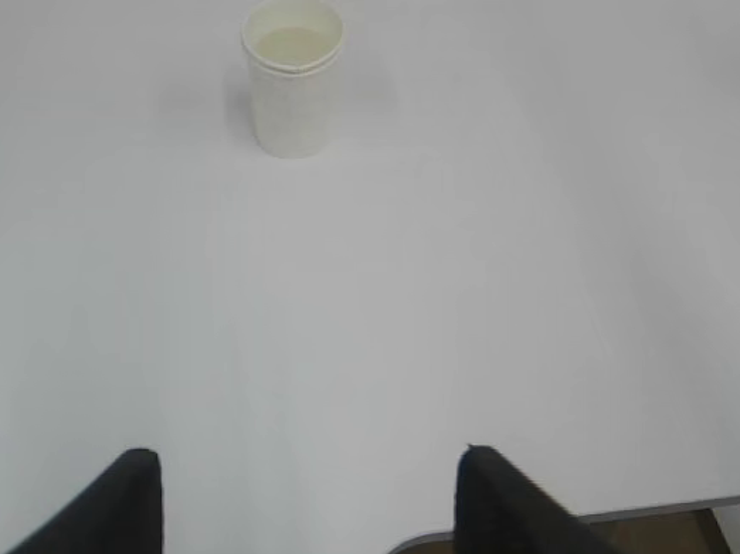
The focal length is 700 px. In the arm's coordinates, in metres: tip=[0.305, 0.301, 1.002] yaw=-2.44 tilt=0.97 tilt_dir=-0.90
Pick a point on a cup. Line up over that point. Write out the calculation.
Cup: at (294, 78)
Going straight down, the gripper lands: below the picture
Gap right in the picture ≈ 0.000 m
Gap up in the picture ≈ 0.331 m
Picture right, in the arm's axes = (cos(yaw), sin(yaw)) = (cos(-2.44), sin(-2.44)) = (-0.764, -0.645)
Picture up, in the arm's axes = (-sin(yaw), cos(yaw)) = (0.645, -0.764)
Move = gap right · picture right + gap up · picture up = 0.000 · (-0.764, -0.645) + 0.331 · (0.645, -0.764) = (0.213, -0.253) m
Target = tip + move = (0.305, 0.301) + (0.213, -0.253) = (0.518, 0.048) m
Length of the move = √(0.213² + (-0.253)²) = 0.331 m
Lined up to begin with (within 0.02 m)? 0.331 ≥ 0.02, so no
